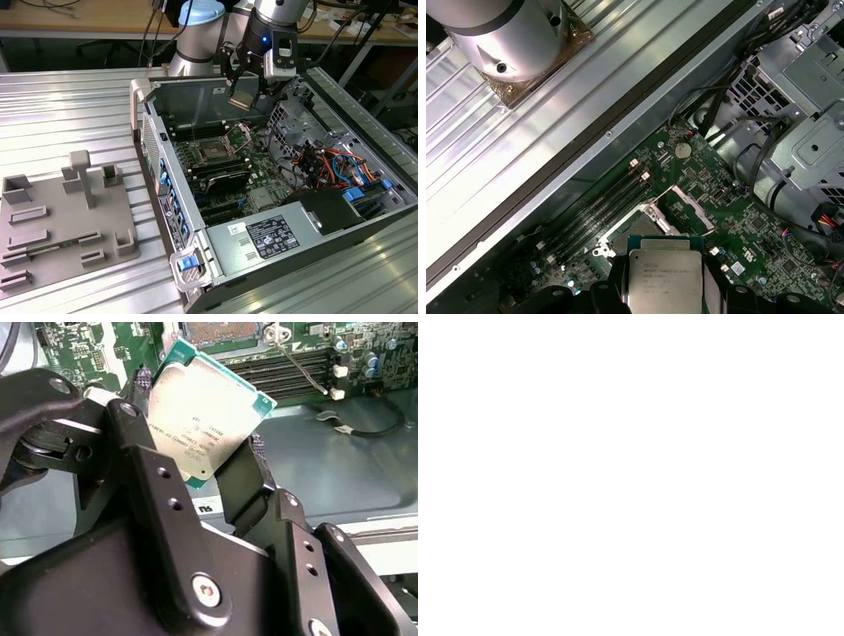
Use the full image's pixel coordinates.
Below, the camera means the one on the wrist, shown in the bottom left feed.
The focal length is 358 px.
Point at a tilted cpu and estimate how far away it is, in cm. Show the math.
Position in the image: (202, 416)
Endpoints: (156, 374), (237, 447)
Apparent size = √((237 − 156)² + (447 − 374)²) = 109 px
Physical size ≈ 4.6 cm
Depth = focal length × physical size ÷ apparent size = 358 × 4.6 ÷ 109 = 15.1 cm
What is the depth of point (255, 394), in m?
0.141
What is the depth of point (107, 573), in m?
0.068
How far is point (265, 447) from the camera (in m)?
0.285
